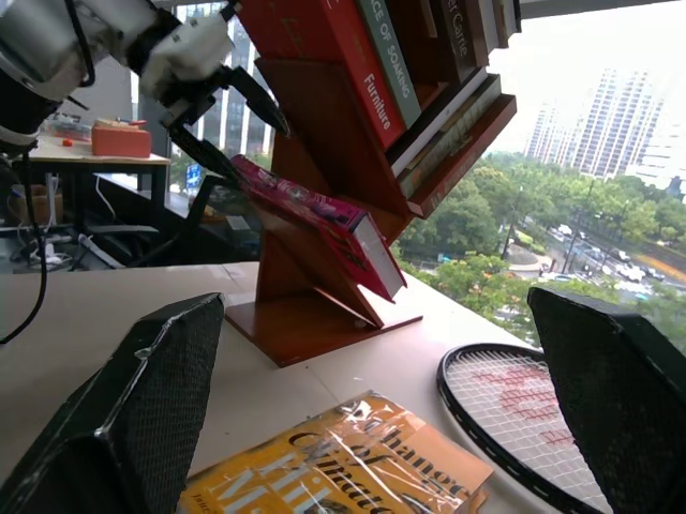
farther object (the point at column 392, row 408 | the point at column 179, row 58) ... point at column 392, row 408
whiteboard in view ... false
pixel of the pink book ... column 321, row 220
